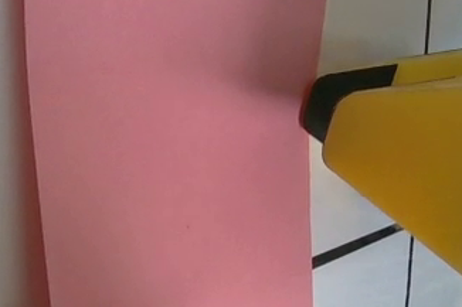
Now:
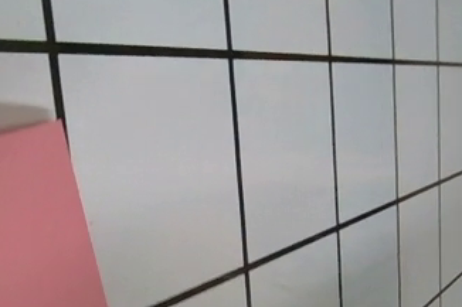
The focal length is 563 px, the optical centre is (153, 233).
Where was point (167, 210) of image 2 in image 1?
hidden
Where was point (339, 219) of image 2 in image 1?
out of view
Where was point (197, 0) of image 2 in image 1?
out of view
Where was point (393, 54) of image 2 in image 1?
out of view
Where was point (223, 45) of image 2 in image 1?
out of view
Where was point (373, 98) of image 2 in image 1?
out of view
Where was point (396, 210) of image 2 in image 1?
out of view
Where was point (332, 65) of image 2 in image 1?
out of view
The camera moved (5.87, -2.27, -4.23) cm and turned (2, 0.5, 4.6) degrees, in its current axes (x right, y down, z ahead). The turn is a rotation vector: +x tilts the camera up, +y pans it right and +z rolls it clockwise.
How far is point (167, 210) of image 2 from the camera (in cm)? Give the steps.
Match in image 1: hidden, so can't triangulate
Depth ≈ 22.6 cm
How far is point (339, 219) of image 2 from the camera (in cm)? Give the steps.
Match in image 1: out of view, so can't triangulate
Depth ≈ 34.3 cm
